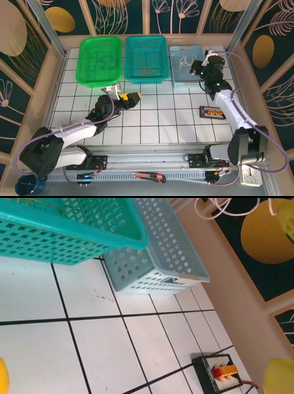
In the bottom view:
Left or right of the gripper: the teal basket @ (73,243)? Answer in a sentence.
Compared with the jaws, the teal basket @ (73,243) is off to the left.
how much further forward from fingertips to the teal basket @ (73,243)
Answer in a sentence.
The remaining forward travel before the fingers are even with the teal basket @ (73,243) is 18.9cm.
